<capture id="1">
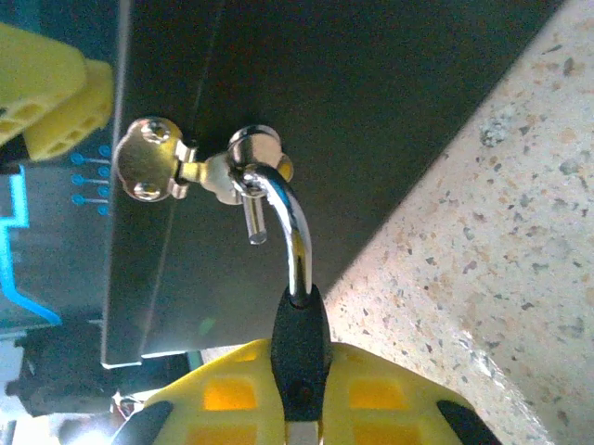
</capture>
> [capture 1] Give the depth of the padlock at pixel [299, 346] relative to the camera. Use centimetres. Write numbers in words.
eight centimetres
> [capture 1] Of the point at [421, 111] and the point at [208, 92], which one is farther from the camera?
the point at [421, 111]
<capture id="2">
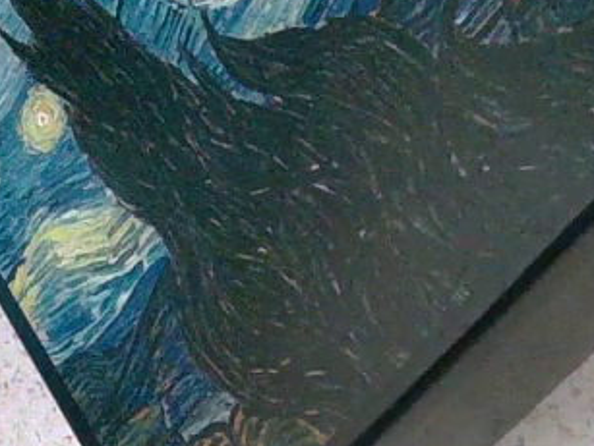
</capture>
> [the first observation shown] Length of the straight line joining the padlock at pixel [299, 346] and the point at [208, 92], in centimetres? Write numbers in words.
six centimetres
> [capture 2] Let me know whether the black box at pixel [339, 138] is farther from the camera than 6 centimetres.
yes
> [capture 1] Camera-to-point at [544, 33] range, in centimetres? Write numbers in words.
eight centimetres
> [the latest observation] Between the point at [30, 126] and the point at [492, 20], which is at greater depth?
the point at [30, 126]
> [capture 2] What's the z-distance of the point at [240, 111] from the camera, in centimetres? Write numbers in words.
fourteen centimetres
